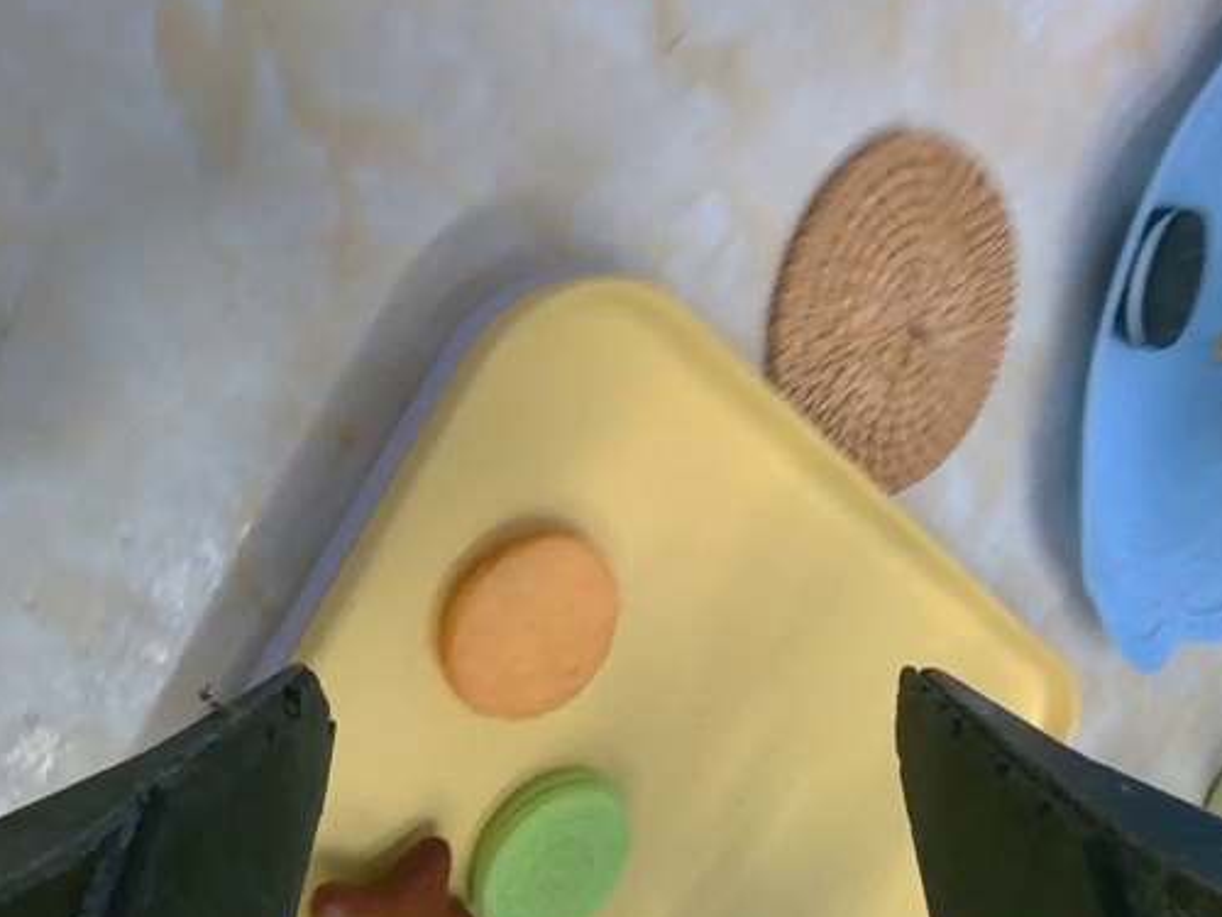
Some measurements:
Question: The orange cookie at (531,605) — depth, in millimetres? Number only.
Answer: 230

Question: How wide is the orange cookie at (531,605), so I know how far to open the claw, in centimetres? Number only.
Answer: 4.4

